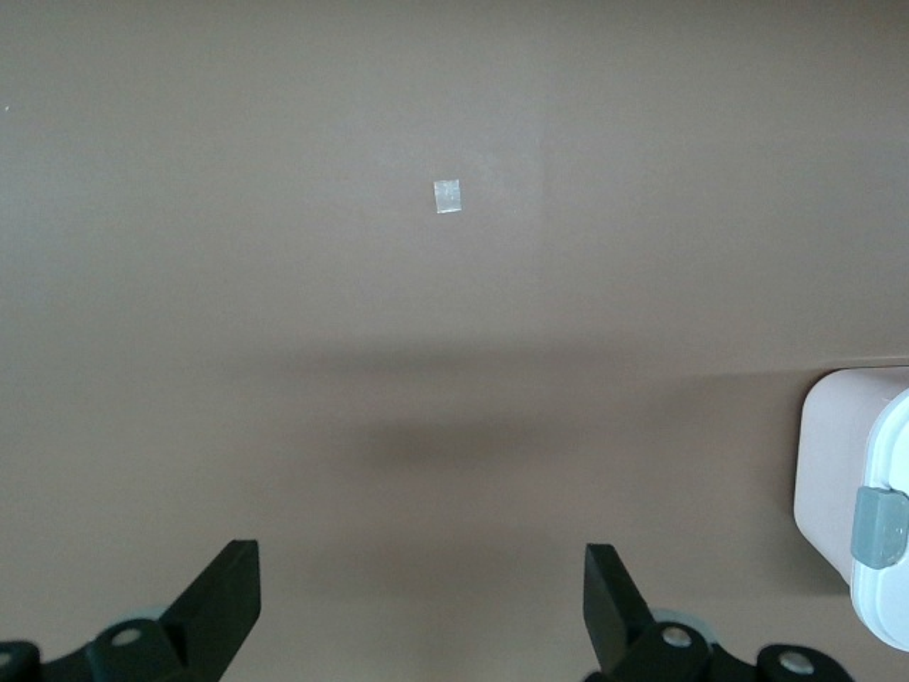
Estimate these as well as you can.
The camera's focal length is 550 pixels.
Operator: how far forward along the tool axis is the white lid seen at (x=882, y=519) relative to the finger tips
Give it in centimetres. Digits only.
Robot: 26.4
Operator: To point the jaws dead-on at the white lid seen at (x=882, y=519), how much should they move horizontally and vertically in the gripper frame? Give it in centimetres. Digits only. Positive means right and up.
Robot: [34.8, -9.8]
